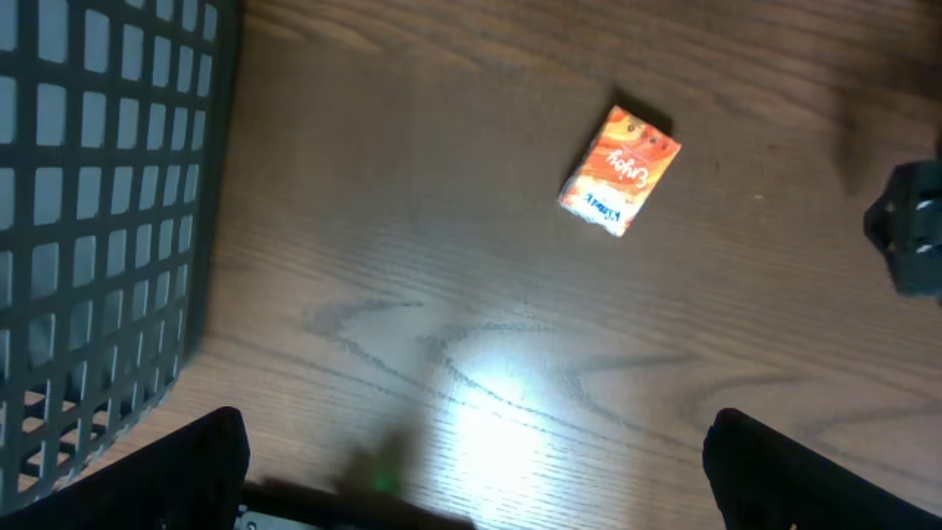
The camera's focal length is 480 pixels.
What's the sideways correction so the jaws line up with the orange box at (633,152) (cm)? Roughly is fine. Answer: right by 10
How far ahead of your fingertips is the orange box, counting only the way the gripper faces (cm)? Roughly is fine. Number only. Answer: 25
